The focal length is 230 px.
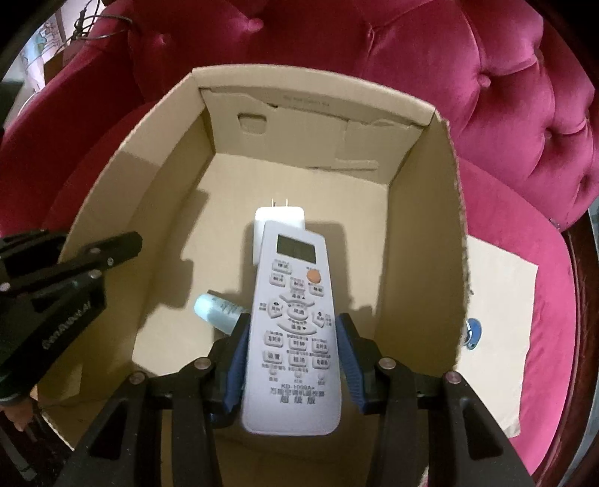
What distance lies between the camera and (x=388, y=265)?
0.648ft

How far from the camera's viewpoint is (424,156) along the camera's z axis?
150 mm

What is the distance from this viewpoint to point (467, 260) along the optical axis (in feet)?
0.29

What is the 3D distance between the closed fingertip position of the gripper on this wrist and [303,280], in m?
0.03

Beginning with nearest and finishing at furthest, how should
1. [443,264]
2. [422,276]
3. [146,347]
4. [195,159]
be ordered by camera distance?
1. [443,264]
2. [422,276]
3. [146,347]
4. [195,159]

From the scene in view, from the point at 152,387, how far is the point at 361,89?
21.8 cm

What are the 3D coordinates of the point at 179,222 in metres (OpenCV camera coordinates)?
(-0.119, -0.037, 0.211)

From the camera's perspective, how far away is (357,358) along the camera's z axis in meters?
0.08

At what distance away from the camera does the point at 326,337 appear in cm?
11.2

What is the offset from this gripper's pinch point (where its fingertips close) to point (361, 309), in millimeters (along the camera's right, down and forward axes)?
(56, 7, 61)

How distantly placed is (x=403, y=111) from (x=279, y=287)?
16.5 centimetres

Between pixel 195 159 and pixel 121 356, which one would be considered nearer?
pixel 121 356

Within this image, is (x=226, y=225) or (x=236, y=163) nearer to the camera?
(x=226, y=225)

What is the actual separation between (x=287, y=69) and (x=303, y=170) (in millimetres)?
117

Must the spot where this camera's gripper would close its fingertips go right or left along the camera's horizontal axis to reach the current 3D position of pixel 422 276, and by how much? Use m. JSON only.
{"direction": "right", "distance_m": 0.079}

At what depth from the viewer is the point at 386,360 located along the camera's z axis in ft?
0.25

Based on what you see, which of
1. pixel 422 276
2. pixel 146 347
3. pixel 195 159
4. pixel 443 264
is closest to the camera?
pixel 443 264

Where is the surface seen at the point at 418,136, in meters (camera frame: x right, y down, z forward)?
(0.107, -0.108, 0.160)

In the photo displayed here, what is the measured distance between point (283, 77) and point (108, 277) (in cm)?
20.2

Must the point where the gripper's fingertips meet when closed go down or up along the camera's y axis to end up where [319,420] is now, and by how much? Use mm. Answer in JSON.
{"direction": "down", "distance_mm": 34}

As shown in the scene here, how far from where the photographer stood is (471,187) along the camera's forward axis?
0.829 ft

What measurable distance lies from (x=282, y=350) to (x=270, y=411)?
0.03m

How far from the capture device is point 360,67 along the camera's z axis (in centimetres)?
23.1

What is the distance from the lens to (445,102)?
0.743 feet

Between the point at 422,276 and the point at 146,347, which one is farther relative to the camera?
the point at 146,347

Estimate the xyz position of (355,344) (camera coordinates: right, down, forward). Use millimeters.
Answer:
(25, 36, 91)

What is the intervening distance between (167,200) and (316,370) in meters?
0.18
